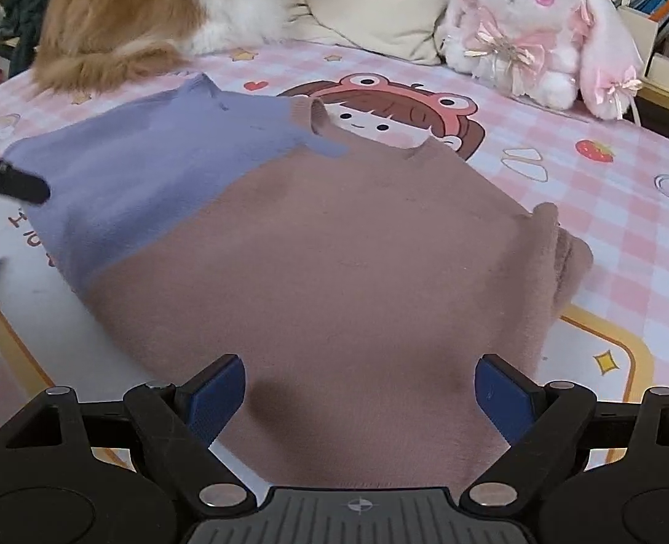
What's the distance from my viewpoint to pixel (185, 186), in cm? 27 centimeters
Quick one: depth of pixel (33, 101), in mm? 461 millimeters
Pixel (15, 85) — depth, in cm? 52 centimeters
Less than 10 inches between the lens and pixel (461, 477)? yes
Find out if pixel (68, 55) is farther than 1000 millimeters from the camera no
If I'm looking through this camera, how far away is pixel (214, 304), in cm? 20 centimeters
